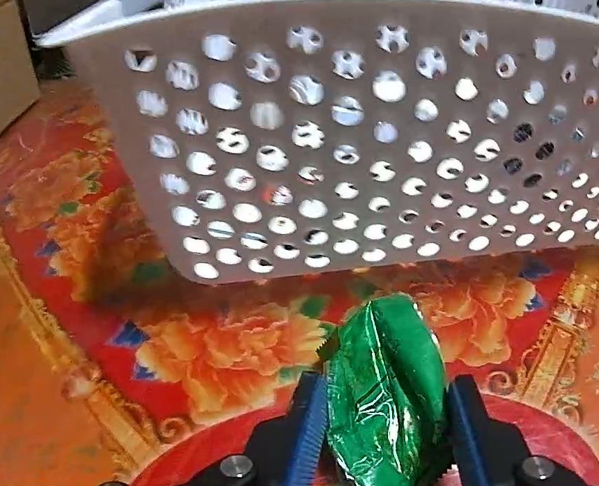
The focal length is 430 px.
Q: How far away does the green foil packet at (387, 406) sit from the point where this was shot (metres)?
A: That's 0.115 metres.
Q: How far away does the white basket at (398, 142) sit from the point where this was shot (metres)?
A: That's 0.135 metres.
Q: How far away does the spot at (597, 5) sit from the point where this was shot (metres)?
A: That's 0.181 metres.
